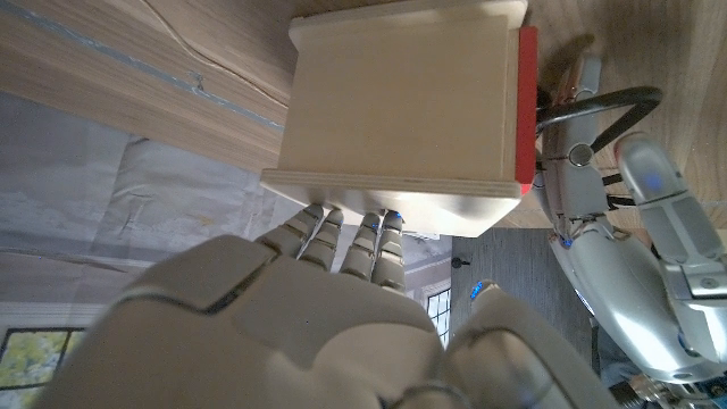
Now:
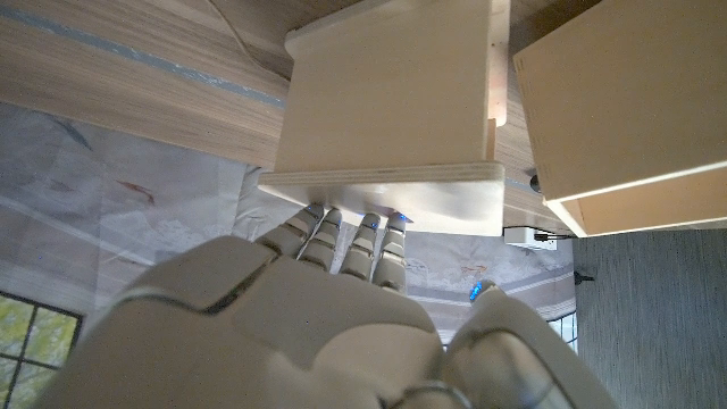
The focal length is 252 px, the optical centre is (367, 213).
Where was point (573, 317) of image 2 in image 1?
[447, 293]
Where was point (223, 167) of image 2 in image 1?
[95, 133]
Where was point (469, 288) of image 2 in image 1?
hidden
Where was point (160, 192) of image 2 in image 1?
out of view
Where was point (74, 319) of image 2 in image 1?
out of view
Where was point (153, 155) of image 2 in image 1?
out of view
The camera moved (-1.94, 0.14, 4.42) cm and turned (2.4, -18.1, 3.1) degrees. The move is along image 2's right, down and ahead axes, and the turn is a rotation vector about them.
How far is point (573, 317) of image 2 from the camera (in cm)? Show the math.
Match in image 1: (447, 293)
Lens distortion: small, but non-square pixels can throw off triangulation
Estimated depth ≈ 81.0 cm
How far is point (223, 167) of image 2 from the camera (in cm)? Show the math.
Match in image 1: (95, 133)
Lens distortion: small
Corrected for the turn = (95, 133) rotated by (-2.4, 18.1, -3.1) degrees = (226, 170)
Parallax in x = 226 - 223 = 3 px, too small to triangulate
Estimated depth ≈ 43.1 cm
